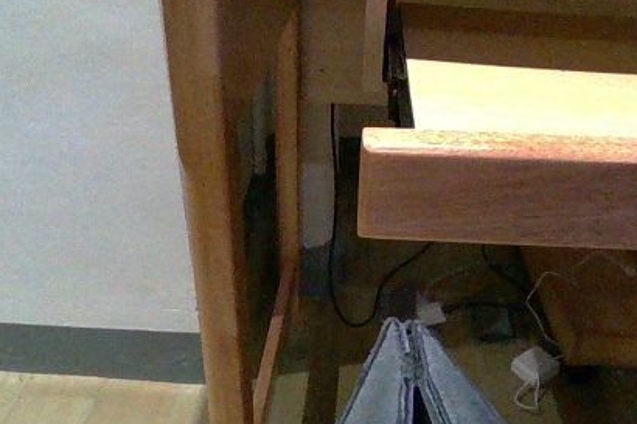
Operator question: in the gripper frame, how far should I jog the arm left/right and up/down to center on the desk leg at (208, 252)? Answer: 0.121 m to the left / 0.215 m down
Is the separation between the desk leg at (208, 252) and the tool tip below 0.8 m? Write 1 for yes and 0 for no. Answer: 1
